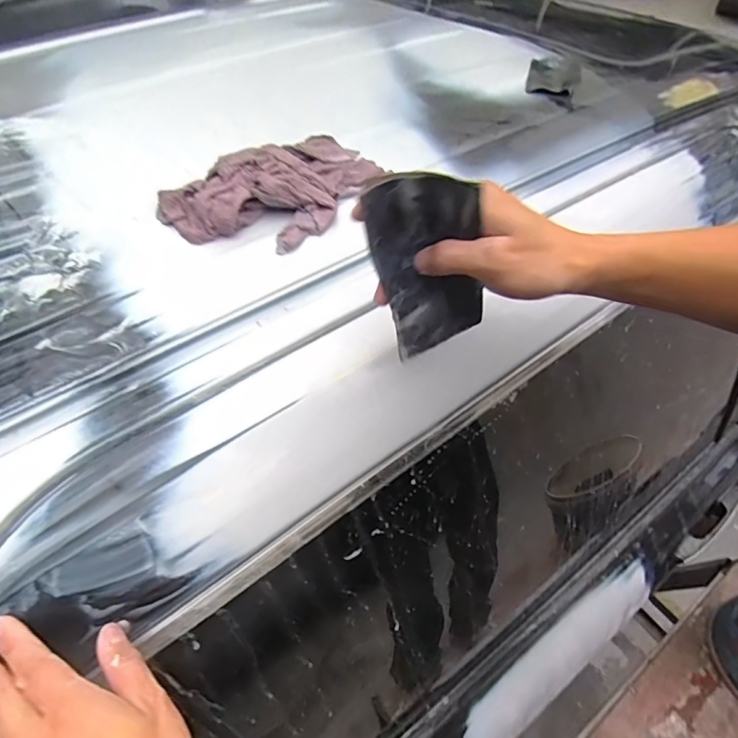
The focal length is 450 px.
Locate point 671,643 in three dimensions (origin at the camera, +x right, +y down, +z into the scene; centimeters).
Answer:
(74.7, 68.0, 110.9)

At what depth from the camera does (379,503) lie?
407mm

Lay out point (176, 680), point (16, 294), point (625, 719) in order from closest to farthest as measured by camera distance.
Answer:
point (176, 680) < point (16, 294) < point (625, 719)

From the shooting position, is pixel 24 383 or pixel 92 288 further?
pixel 92 288

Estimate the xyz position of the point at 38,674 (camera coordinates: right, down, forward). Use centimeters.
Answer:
(-19.1, 17.7, 26.0)

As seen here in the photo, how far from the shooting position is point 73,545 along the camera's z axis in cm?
29.8

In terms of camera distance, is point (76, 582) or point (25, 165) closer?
point (76, 582)

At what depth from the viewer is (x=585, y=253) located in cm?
28.4

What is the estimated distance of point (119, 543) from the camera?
1.004ft

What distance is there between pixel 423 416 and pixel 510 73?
25.35 inches

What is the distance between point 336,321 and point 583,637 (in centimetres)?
70.6

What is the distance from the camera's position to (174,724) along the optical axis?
262 mm

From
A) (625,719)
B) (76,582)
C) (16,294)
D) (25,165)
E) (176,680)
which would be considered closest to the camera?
(76,582)

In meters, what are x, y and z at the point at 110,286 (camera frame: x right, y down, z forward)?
(-0.245, -0.078, 0.425)

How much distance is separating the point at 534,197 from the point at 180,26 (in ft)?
3.124

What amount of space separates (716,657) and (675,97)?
1210 millimetres

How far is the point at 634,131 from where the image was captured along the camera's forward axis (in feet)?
2.089

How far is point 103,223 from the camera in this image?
0.481 m

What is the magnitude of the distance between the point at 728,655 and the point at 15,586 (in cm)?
137.3

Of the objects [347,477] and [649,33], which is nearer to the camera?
[347,477]

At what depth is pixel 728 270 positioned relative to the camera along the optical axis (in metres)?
0.289

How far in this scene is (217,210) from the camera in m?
0.453

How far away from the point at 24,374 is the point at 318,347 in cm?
23.9
